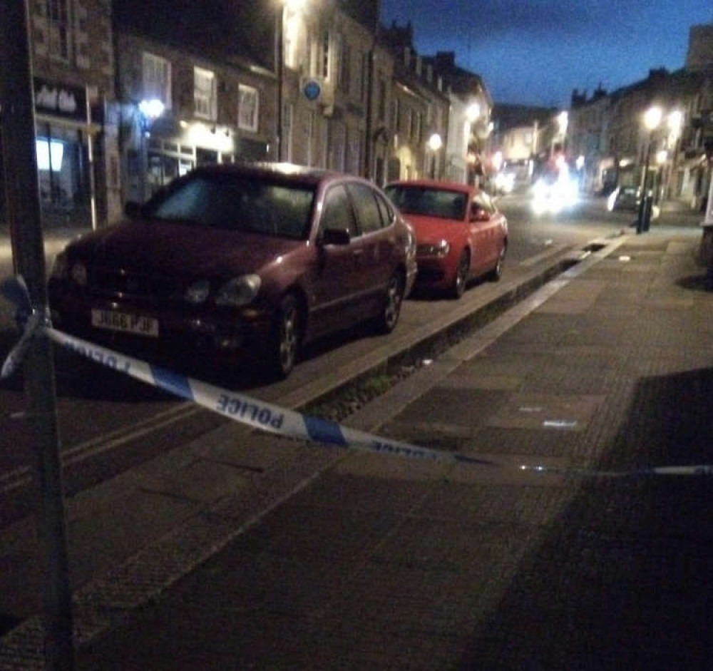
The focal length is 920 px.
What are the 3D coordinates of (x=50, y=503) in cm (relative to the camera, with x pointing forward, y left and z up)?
(239, 79, -44)

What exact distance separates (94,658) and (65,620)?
0.78 meters

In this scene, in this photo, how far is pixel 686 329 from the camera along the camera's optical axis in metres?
10.1

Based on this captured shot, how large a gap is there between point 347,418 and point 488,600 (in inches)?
115

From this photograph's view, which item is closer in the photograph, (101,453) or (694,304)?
(101,453)

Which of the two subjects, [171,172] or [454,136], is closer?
[171,172]

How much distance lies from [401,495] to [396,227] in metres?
5.42

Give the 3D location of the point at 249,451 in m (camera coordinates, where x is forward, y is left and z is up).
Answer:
(5.37, 0.62, -0.67)

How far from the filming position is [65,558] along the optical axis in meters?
2.46

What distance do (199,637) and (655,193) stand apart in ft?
161

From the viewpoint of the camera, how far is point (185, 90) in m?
27.1

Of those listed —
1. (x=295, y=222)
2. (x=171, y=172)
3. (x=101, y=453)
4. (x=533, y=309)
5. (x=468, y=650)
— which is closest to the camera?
(x=468, y=650)

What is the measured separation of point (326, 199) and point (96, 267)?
2297 mm

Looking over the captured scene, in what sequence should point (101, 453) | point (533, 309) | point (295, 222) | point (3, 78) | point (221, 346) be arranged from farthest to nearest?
point (533, 309)
point (295, 222)
point (221, 346)
point (101, 453)
point (3, 78)

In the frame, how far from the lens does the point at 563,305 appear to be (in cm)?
1198

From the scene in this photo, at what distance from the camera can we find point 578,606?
357 centimetres

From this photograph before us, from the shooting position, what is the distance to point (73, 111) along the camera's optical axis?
22672 mm

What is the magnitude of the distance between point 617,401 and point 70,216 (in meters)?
19.0

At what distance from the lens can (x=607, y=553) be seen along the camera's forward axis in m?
4.06

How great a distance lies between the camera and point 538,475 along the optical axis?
5.07m

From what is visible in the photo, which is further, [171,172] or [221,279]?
[171,172]

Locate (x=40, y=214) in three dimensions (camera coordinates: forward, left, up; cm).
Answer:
(227, 78, 30)

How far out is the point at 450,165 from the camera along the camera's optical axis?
217ft
